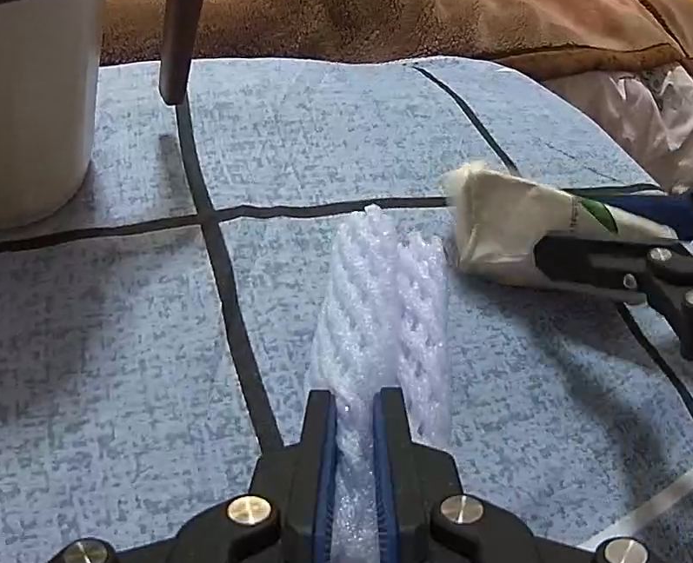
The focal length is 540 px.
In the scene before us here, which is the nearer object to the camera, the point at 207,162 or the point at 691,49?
the point at 207,162

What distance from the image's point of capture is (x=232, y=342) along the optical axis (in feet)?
0.535

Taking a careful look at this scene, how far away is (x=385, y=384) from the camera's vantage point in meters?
0.133

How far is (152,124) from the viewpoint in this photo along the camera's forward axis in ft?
0.752

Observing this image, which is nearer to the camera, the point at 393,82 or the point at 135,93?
the point at 135,93

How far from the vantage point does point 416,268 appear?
15.8cm

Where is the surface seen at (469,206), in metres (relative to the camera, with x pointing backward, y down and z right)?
(-0.195, -0.028, 0.046)

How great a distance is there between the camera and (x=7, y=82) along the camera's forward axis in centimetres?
13.3

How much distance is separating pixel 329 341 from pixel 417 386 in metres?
0.026

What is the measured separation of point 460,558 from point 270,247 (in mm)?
140

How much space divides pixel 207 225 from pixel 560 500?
0.513 ft

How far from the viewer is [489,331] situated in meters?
0.190

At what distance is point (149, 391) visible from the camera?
14.6 centimetres

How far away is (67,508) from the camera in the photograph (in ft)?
0.380

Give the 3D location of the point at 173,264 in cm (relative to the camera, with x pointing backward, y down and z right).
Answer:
(-17.8, -0.6, -6.0)

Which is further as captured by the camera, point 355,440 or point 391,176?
point 391,176

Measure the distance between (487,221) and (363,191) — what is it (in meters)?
0.060
